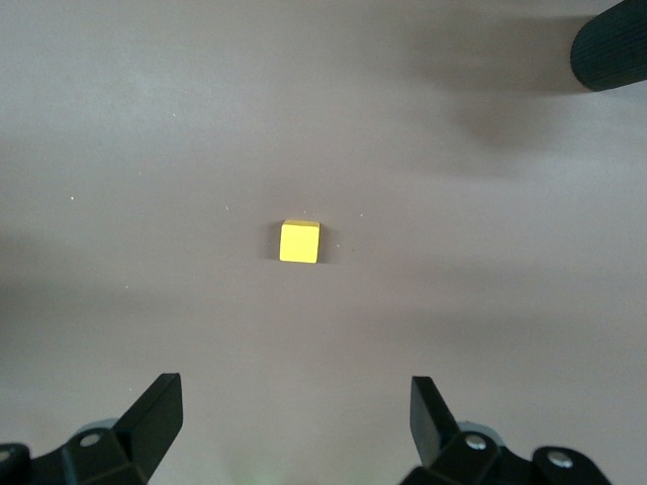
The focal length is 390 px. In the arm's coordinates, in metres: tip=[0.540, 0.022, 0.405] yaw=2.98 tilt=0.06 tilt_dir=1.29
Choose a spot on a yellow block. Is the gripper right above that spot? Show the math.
Yellow block: pixel (299, 234)
Where the gripper would land: (316, 242)
Gap right in the image ≈ -0.023 m
Gap up in the image ≈ 0.010 m
Image right, in the arm's axes = (cos(yaw), sin(yaw)) = (cos(2.98), sin(2.98)) = (-0.987, 0.161)
Image up, in the arm's axes = (-sin(yaw), cos(yaw)) = (-0.161, -0.987)
Move = gap right × image right + gap up × image up = -0.023 × (-0.987, 0.161) + 0.010 × (-0.161, -0.987) = (0.021, -0.014) m
Target = tip + move = (0.540, 0.022) + (0.021, -0.014) = (0.561, 0.008) m
Distance to move = √(0.021² + (-0.014)²) = 0.025 m
Lined up (within 0.02 m)? 0.025 ≥ 0.02, so no
